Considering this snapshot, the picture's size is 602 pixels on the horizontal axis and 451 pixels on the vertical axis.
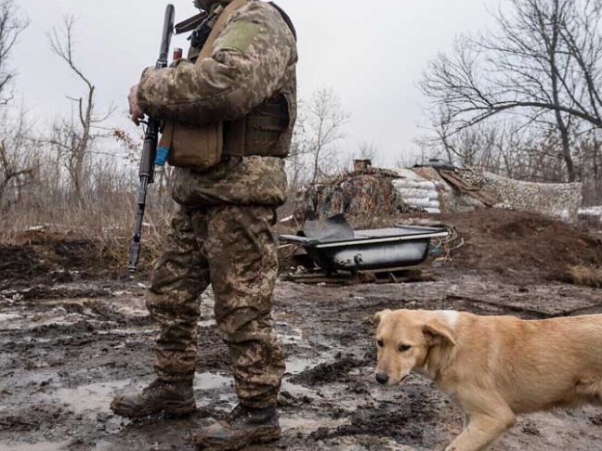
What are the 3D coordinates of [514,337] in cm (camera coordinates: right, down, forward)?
(96, 51, 256)

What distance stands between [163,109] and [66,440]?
5.88 ft

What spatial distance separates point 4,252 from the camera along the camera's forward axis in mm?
8560

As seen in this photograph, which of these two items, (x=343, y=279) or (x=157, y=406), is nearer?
(x=157, y=406)

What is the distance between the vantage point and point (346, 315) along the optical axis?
246 inches

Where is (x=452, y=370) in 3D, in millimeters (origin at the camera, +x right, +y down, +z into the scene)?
(680, 658, 2531)

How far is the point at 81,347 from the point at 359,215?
35.1ft

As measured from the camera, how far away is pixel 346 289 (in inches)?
324

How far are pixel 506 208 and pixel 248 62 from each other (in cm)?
1511

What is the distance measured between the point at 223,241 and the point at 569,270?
965cm

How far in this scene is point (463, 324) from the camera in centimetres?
265

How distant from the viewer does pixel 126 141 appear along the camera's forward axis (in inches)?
542

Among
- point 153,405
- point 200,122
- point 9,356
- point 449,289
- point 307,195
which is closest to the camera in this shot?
point 200,122

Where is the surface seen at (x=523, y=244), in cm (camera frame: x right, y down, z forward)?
(485, 42, 1240)

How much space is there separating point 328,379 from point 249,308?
1518 mm

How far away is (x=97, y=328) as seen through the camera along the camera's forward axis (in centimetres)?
525

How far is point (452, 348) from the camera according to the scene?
101 inches

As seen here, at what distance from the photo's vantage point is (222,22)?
267 cm

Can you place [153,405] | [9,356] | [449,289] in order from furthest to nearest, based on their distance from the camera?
[449,289], [9,356], [153,405]

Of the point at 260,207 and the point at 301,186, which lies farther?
the point at 301,186

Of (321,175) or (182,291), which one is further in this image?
(321,175)

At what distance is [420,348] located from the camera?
8.37 ft

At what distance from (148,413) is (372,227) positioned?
419 inches
